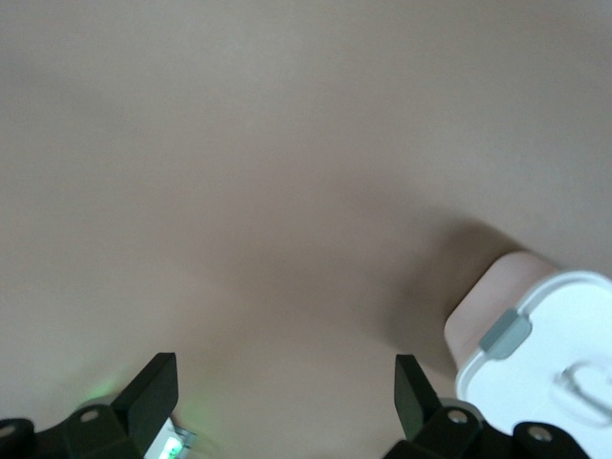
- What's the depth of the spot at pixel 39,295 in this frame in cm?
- 60.9cm
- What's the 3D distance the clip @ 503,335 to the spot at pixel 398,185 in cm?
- 24.3cm
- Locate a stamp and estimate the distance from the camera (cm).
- I can't spot any stamp.
